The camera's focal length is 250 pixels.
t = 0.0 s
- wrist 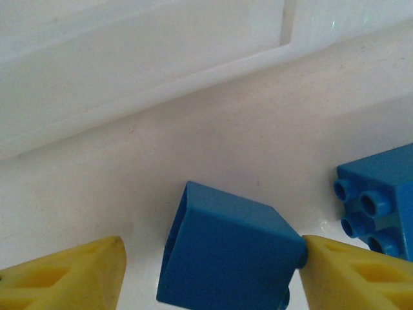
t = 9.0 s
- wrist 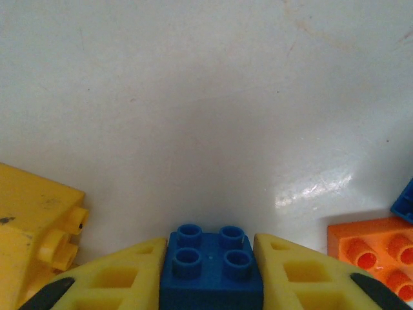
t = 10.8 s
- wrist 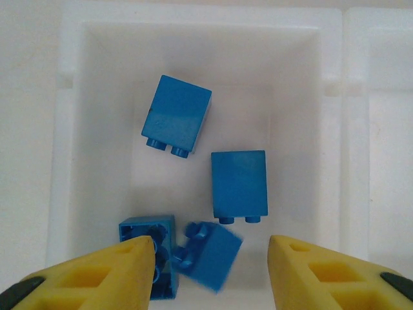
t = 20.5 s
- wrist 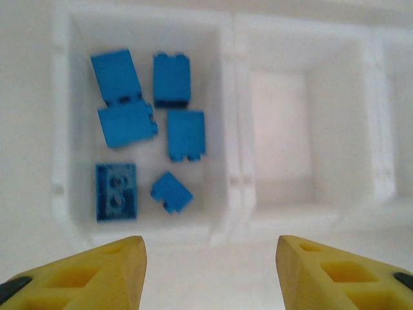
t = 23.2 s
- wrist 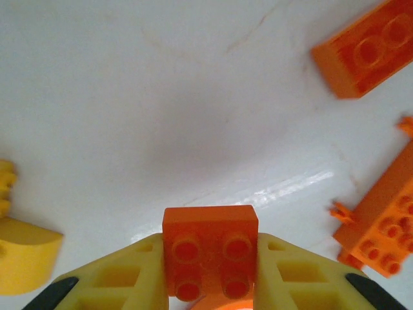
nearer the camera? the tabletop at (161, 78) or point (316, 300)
point (316, 300)
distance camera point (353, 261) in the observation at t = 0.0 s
2.8 inches
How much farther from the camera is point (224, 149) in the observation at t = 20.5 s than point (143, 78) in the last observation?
1.7 inches
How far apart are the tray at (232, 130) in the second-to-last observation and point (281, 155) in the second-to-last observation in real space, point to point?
4.3 inches
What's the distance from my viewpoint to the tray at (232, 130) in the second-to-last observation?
6.9 inches
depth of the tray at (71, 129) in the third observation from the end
4.1 inches
